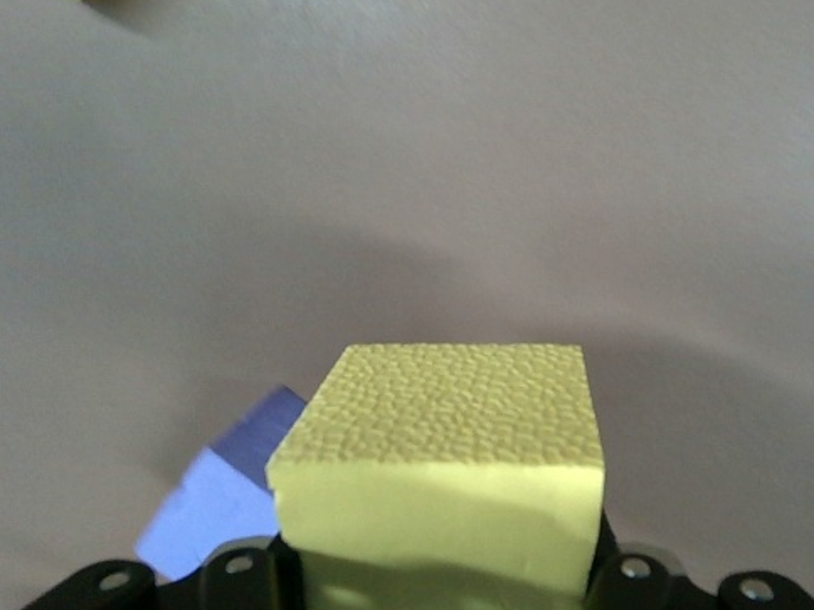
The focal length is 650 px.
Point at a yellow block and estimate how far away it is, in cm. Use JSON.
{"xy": [438, 474], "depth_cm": 11.4}
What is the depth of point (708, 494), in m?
0.27
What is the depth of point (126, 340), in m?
0.29
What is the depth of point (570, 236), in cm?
25.1
